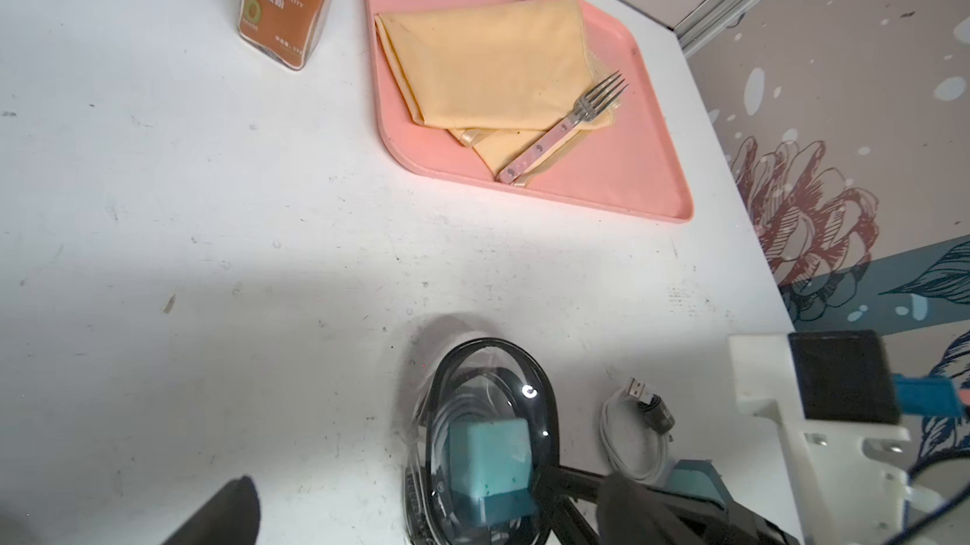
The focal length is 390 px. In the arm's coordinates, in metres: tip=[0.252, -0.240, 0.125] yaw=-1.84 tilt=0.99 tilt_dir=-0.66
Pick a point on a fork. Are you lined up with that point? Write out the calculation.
Fork: at (567, 125)
Where the gripper would land if lowered straight down: (306, 478)
Error right in the picture ≈ 0.199 m
Error up in the picture ≈ 0.271 m
Picture right, in the arm's axes = (cos(yaw), sin(yaw)) = (cos(-1.84), sin(-1.84)) = (-0.266, -0.964)
Picture up, in the arm's axes = (-sin(yaw), cos(yaw)) = (0.964, -0.266)
Move = error right × picture right + error up × picture up = 0.199 × (-0.266, -0.964) + 0.271 × (0.964, -0.266) = (0.208, -0.264) m
New position = tip + move = (0.252, -0.240) + (0.208, -0.264) = (0.460, -0.504) m
Distance to move = √(0.208² + (-0.264)²) = 0.336 m
Lined up (within 0.02 m)? 0.336 ≥ 0.02, so no
